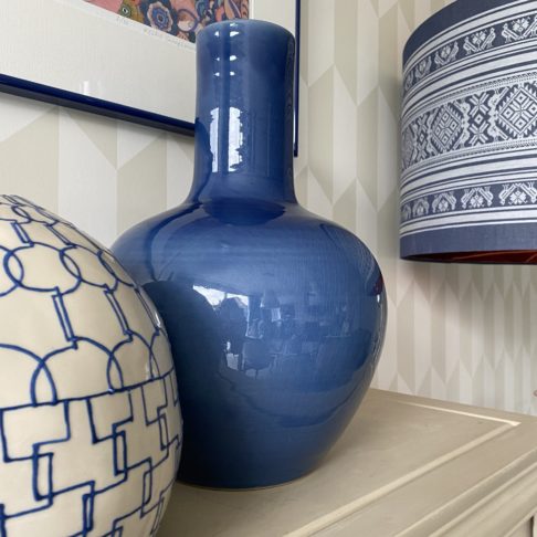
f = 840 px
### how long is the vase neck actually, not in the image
6.4 in.

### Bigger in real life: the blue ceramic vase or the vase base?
The blue ceramic vase.

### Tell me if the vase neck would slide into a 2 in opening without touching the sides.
No.

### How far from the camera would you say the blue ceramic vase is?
26.6 in.

